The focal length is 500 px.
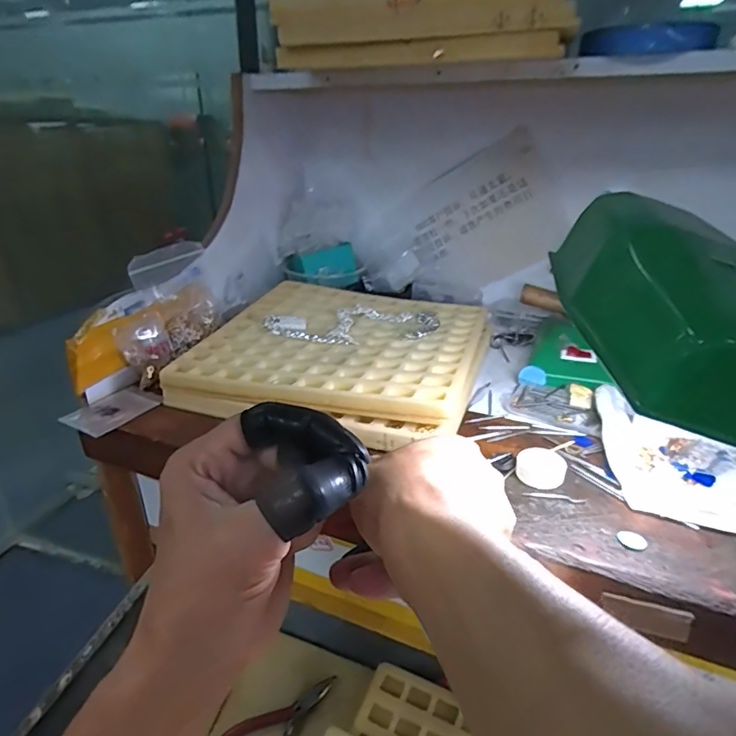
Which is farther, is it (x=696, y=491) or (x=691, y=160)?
(x=691, y=160)

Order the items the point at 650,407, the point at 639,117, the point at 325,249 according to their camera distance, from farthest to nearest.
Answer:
the point at 325,249
the point at 639,117
the point at 650,407

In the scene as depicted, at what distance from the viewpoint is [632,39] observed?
0.427m

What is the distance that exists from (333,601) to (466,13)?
0.497m

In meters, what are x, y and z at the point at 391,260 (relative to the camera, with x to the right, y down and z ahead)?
(0.033, -0.150, 0.704)

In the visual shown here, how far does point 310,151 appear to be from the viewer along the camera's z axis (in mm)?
671

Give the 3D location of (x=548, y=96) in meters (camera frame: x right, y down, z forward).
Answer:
(0.199, -0.300, 0.555)

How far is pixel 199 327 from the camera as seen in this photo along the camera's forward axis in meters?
0.530

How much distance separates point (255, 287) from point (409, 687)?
471 mm

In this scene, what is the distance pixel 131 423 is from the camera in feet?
1.405

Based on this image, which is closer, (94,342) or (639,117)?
(94,342)

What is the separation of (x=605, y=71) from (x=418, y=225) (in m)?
0.285

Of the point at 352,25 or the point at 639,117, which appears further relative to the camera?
the point at 639,117

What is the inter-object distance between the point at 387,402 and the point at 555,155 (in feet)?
1.271

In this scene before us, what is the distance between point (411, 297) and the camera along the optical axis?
628mm

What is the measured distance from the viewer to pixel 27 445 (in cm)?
179.5

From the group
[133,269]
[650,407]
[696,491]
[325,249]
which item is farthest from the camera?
[325,249]

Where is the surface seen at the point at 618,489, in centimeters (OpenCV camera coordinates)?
(17.1, 8.2, 34.1)

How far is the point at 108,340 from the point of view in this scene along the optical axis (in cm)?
46.4

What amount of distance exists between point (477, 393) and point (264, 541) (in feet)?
1.039

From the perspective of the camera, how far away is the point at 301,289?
2.106 feet

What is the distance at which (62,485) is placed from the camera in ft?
6.046

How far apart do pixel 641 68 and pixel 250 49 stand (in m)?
0.733
